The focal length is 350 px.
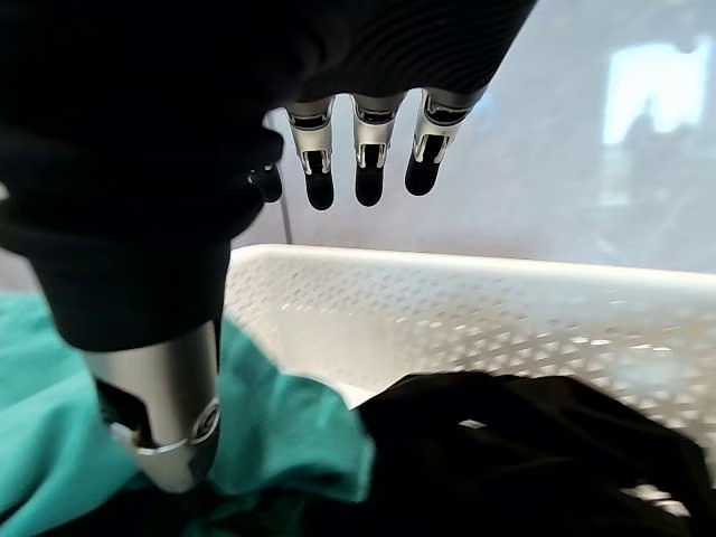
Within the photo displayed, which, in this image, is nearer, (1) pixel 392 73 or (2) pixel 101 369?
(2) pixel 101 369

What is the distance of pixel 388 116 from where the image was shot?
15.2cm

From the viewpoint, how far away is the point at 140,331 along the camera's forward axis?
6.3 centimetres

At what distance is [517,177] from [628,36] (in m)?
0.172

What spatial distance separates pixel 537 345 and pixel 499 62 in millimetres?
238

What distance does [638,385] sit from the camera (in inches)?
9.89

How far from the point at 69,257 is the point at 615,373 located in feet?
1.059

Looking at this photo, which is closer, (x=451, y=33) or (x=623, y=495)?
(x=451, y=33)

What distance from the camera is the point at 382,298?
340mm

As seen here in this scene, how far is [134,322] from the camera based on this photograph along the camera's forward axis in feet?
0.200

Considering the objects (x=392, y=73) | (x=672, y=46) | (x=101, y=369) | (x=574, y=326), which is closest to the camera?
(x=101, y=369)

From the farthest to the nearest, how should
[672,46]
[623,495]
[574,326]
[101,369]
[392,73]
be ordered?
[672,46] → [574,326] → [623,495] → [392,73] → [101,369]

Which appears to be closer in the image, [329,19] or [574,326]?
[329,19]

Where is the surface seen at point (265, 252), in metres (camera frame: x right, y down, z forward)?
(-0.077, -0.034, 0.358)

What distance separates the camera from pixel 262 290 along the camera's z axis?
35.3cm

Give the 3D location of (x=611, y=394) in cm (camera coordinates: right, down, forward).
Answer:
(19.9, 8.0, 26.1)

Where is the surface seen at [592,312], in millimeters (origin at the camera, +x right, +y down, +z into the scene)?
(184, 20, 260)

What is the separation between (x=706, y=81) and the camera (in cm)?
35.6

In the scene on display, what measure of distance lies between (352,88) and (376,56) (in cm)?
2.1

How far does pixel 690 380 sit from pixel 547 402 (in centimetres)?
11.4

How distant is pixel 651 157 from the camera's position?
0.389m

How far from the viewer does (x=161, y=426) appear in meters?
0.075

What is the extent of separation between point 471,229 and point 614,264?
0.167 metres
